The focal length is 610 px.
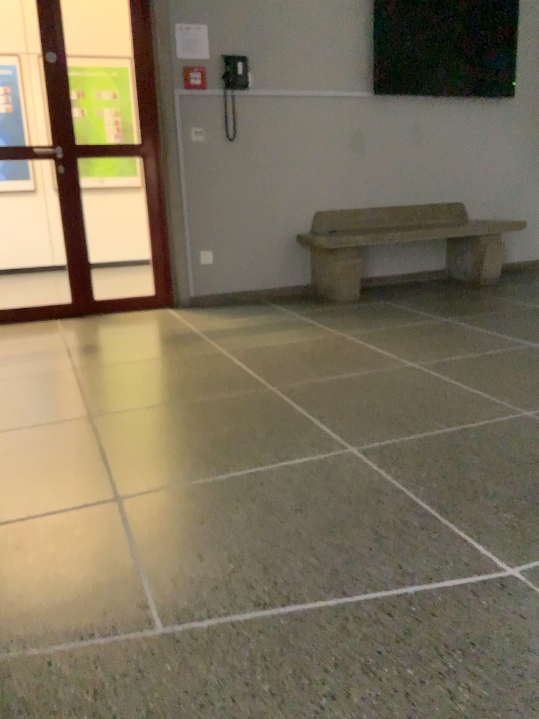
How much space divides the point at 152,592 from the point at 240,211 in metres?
3.46

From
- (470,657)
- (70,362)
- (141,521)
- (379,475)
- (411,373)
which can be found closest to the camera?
(470,657)

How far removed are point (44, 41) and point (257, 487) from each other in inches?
129

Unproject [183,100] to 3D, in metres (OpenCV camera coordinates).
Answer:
(-0.56, -1.70, 4.00)

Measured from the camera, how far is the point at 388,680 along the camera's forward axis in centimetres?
103

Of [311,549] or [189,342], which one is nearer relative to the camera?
[311,549]

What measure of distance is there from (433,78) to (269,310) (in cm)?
221

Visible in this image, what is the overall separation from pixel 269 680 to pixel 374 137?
4.25 m

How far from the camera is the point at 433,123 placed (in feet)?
15.3

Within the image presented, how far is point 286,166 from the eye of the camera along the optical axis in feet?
14.4

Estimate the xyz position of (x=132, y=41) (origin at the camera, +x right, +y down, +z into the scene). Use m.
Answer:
(-0.87, -2.03, 3.87)

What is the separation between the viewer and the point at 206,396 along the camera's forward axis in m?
2.43

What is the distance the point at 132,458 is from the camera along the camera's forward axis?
188cm

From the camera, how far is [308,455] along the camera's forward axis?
1.87m

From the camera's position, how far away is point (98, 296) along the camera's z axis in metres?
4.27

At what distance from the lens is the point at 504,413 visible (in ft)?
7.02

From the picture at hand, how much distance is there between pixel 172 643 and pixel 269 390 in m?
1.42

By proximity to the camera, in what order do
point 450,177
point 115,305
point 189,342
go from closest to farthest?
point 189,342, point 115,305, point 450,177

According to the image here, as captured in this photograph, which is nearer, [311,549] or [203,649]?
[203,649]

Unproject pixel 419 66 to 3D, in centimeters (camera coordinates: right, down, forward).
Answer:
(111, -216, 447)

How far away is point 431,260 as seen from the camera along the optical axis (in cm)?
457

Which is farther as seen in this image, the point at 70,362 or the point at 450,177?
the point at 450,177

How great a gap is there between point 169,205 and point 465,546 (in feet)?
11.1
